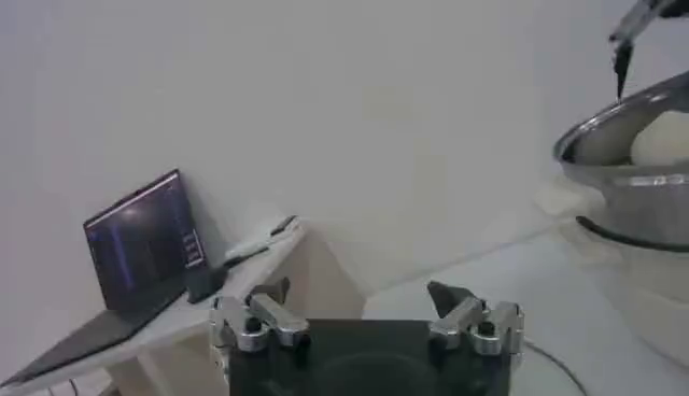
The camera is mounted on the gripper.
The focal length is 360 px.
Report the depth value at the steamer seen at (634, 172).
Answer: 10.4 inches
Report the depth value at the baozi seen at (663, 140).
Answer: 14.9 inches
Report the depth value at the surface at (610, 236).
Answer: 12.5 inches
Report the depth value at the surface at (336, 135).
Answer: 28.6 inches
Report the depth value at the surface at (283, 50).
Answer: 27.7 inches
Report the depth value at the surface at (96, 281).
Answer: 39.9 inches
